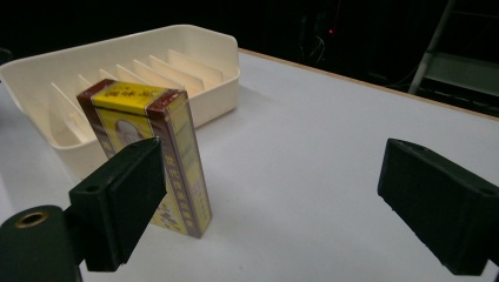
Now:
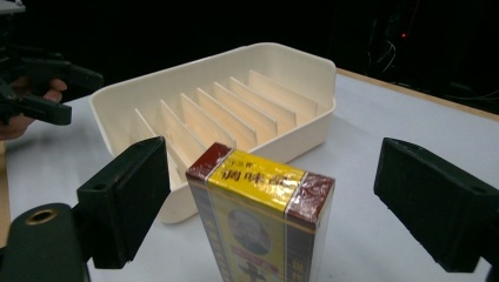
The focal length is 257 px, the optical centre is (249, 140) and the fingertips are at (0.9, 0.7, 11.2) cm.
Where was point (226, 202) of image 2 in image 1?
[110, 115]
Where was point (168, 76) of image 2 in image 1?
[85, 53]
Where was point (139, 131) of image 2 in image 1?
[58, 105]
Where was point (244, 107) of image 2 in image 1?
[159, 78]
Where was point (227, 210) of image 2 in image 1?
[113, 124]
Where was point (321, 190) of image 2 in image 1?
[173, 96]
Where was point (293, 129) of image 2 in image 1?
[200, 93]
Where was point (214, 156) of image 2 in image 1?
[102, 87]
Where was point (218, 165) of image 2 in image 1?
[103, 89]
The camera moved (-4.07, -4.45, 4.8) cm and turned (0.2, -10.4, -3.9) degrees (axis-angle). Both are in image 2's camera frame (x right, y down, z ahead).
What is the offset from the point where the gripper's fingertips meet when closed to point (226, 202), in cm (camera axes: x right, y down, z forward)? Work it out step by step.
Match in image 1: (110, 115)
Lens distortion: small
With the camera's turn undone = (110, 115) rotated by (-0.2, 10.4, 3.9) degrees = (167, 111)
Parallax in y = 111 - 202 = -91 px
Pixels from centre = 111 - 140 = -29 px
Depth = (focal length * move down - pixels from centre * move ahead) / parallax = (257 * (-4.45) - (-29) * 4.8) / (-91) = (-1143.65 - (-139.2)) / (-91) = -1004.45 / (-91) = 11.0 cm
Right of the camera = (x - centre x) * depth / focal length = (226 - 249) * 11.0 / 257 = -1.0 cm
Down from the camera = (y - centre y) * depth / focal length = (202 - 140) * 11.0 / 257 = 2.7 cm
From the fingertips = (right, down, depth) - fingertips = (-1.0, 2.7, 11.0) - (0.9, 0.7, 11.2) = (-1.9, 2.0, -0.2) cm
Between the fingers? no
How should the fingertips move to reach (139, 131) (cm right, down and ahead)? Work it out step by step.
Match in image 1: (58, 105)
Lens distortion: small
With the camera's turn undone = (58, 105) rotated by (-0.2, 10.4, 3.9) degrees = (125, 99)
Parallax in y = 99 - 131 = -32 px
Pixels from centre = 99 - 140 = -41 px
Depth = (focal length * move down - pixels from centre * move ahead) / parallax = (257 * (-4.45) - (-41) * 4.8) / (-32) = (-1143.65 - (-196.8)) / (-32) = -946.85 / (-32) = 29.6 cm
Right of the camera = (x - centre x) * depth / focal length = (139 - 249) * 29.6 / 257 = -12.7 cm
Down from the camera = (y - centre y) * depth / focal length = (131 - 140) * 29.6 / 257 = -1.0 cm
From the fingertips = (right, down, depth) - fingertips = (-12.7, -1.0, 29.6) - (0.9, 0.7, 11.2) = (-13.6, -1.7, 18.4) cm
Between the fingers? no
